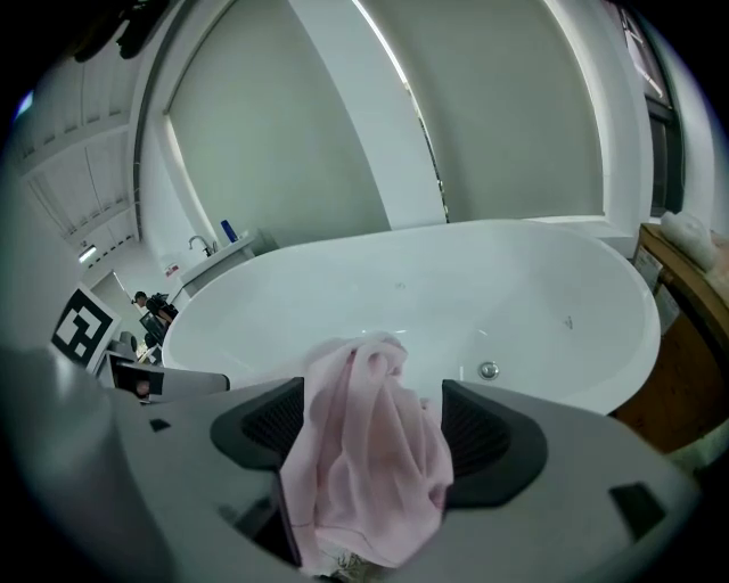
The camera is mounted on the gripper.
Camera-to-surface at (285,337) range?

81.3 cm

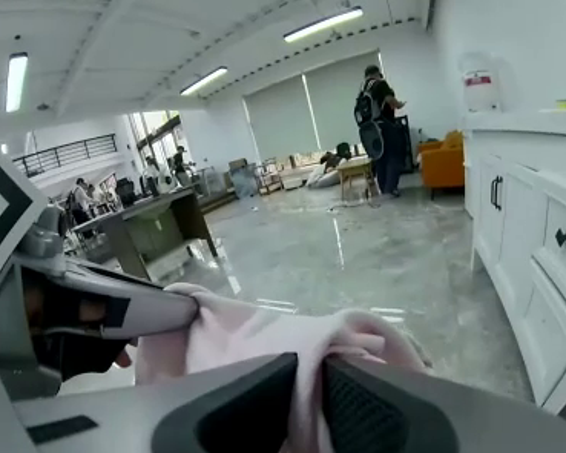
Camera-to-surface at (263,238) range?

248.9 cm

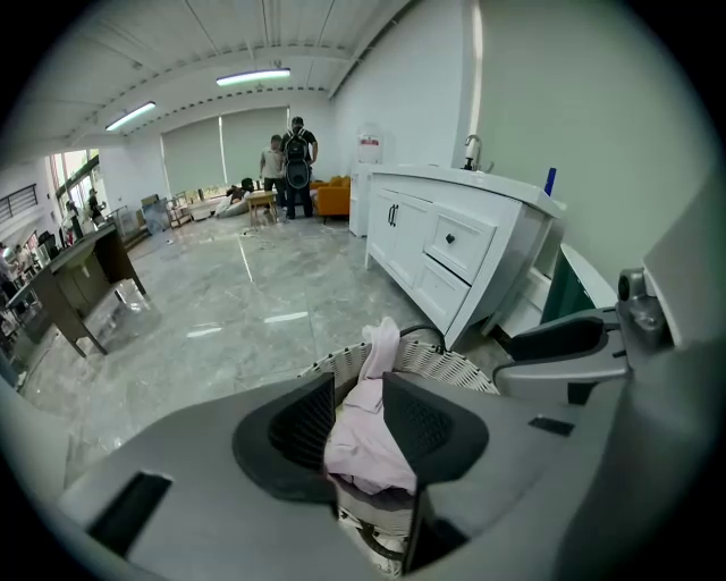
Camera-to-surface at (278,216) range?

290.1 cm

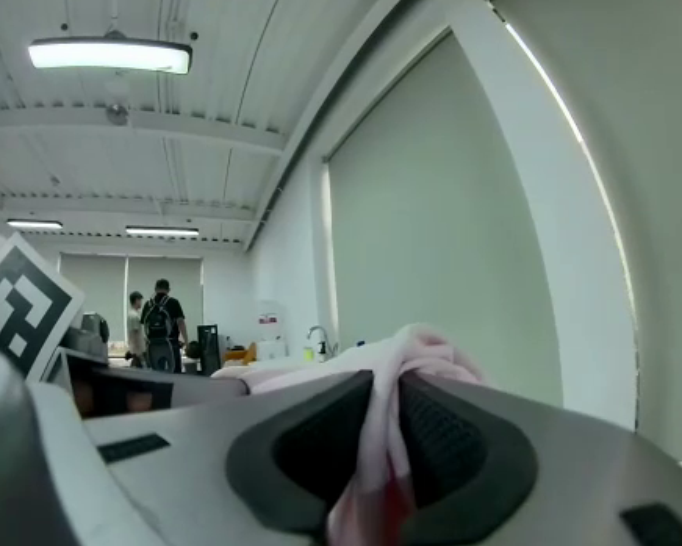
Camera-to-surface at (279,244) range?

303.4 cm

